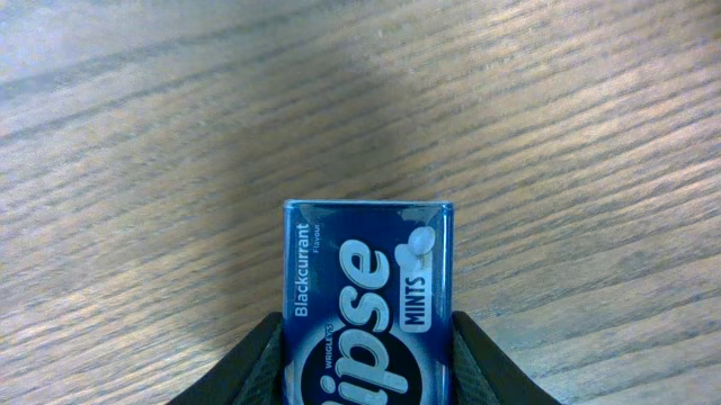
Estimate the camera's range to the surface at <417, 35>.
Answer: 126 millimeters
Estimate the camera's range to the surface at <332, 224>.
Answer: 80 millimeters
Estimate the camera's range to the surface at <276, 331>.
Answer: 82 millimeters
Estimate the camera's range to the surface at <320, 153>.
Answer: 124 millimeters
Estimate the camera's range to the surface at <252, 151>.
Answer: 125 millimeters
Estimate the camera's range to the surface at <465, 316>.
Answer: 89 millimeters
